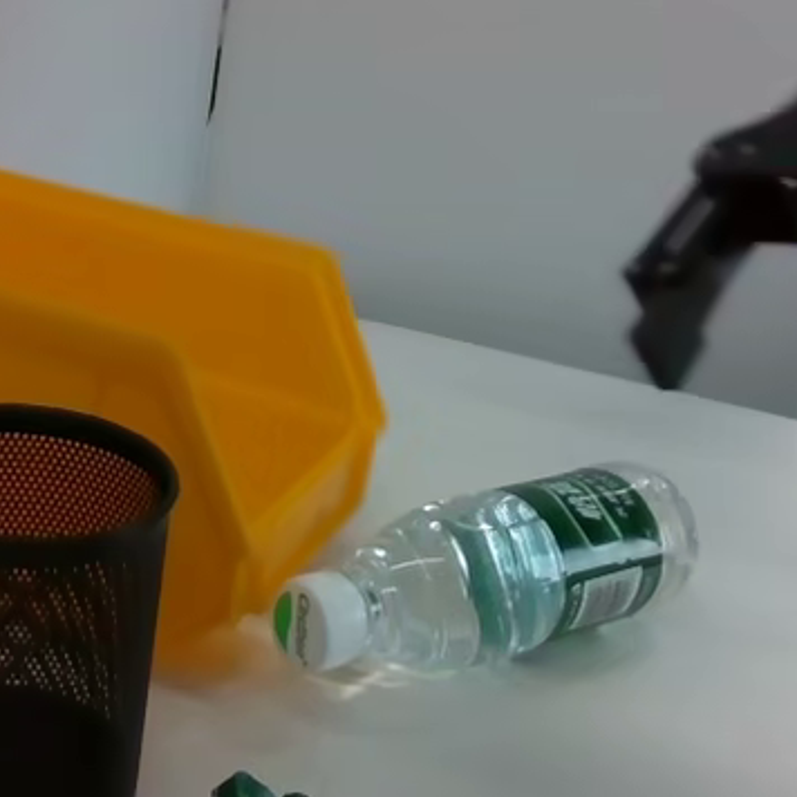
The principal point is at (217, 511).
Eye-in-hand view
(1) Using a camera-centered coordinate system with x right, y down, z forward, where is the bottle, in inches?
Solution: 3.5, 0.9, 18.1
